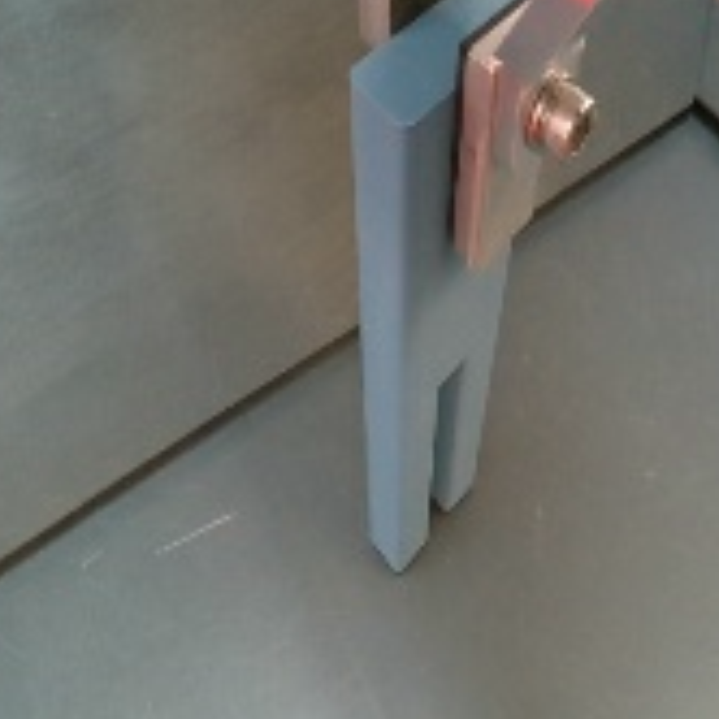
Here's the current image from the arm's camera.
Input: Which is nearer in depth, point x=443, y=15 or point x=651, y=647?
Output: That's point x=443, y=15.
Input: Need the farther of point x=686, y=10 and point x=88, y=106 from the camera.
Output: The more distant is point x=686, y=10.
Input: Depth-wise, which is further back, point x=430, y=175 or point x=123, y=582?
Output: It would be point x=123, y=582.
Input: If I'm looking through this camera, how far away is point x=500, y=565 (inches)? Round it.
Output: Its depth is about 9 inches.
